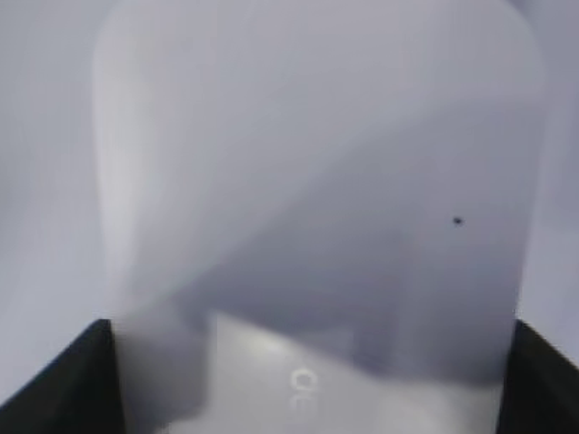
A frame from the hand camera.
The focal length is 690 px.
What's the range from the camera to pixel <212, 61>?
=> About 9.8 centimetres.
What's the camera's distance to the eraser seen at <315, 243>?
=> About 10.4 centimetres.
How much distance lies between the eraser seen at <315, 243> and pixel <212, 61>, point to point?
=> About 3.0 centimetres.
Estimate how far from the lens pixel <267, 385> is.
=> About 11.3 centimetres.
Estimate depth: pixel <134, 284>.
=> About 10.9 centimetres.
If I'm looking through this camera, how far away is pixel <459, 234>?
=> About 10.3 centimetres.
please estimate depth for pixel <264, 121>
=> About 10.0 centimetres.
